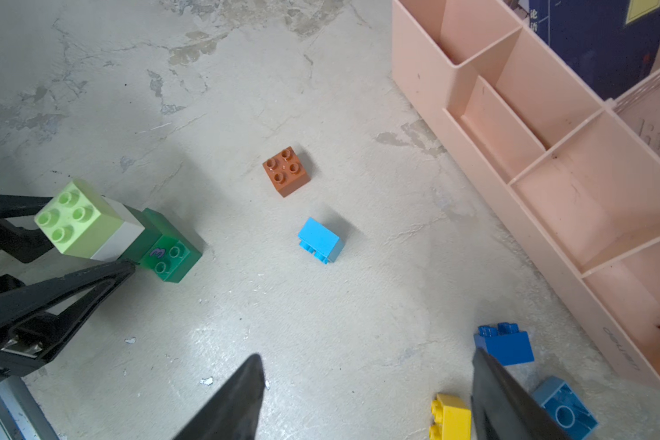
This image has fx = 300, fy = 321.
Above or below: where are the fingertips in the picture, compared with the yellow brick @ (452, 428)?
above

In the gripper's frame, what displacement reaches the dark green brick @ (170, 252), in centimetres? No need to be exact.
left 17, down 6, forward 15

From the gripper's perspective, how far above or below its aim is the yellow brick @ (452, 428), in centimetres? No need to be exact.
down 13

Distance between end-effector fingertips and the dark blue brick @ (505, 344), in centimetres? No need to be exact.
16

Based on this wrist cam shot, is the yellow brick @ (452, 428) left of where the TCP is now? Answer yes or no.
no

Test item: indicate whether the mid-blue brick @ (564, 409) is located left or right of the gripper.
right

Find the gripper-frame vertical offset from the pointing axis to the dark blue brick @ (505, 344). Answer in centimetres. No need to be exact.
down 9

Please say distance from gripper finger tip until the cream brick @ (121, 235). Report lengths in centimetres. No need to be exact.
22

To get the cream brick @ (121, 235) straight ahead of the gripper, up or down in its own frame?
down

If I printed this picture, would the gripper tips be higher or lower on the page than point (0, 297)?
lower

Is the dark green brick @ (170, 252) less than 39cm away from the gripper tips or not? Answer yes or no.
yes

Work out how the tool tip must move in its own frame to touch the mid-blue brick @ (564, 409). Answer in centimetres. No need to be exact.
right 14, down 13, forward 7

